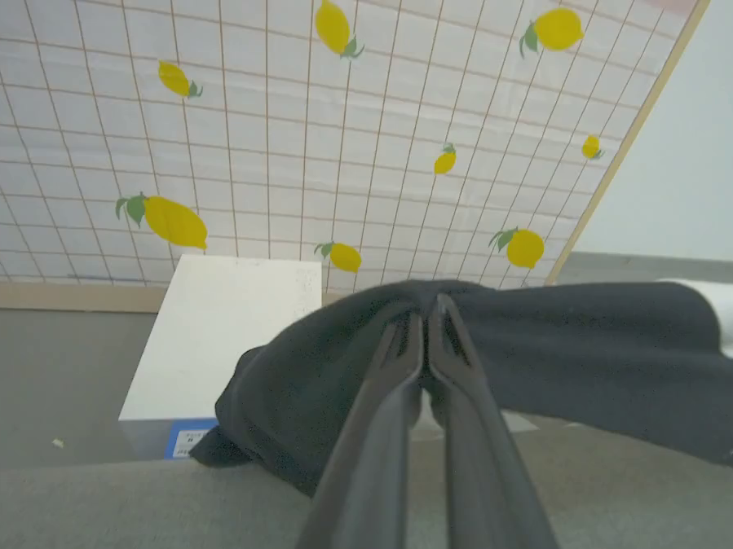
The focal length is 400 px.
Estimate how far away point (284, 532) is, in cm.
20.8
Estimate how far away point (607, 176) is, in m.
0.684
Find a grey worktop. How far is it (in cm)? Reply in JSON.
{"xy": [94, 521], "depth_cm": 19.6}
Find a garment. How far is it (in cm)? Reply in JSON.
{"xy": [590, 366], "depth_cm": 15.4}
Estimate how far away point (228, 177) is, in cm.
57.4
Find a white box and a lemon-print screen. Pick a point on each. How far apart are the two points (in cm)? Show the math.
White box: at (225, 325), depth ≈ 56.9 cm
Lemon-print screen: at (257, 146), depth ≈ 55.1 cm
Offset in the image plane ≈ 25.4 cm
Depth offset = 56.9 − 55.1 = 1.8 cm
Distance = √(offset in the image plane² + depth offset²) = √(25.4² + 1.8²) = 25.5 cm
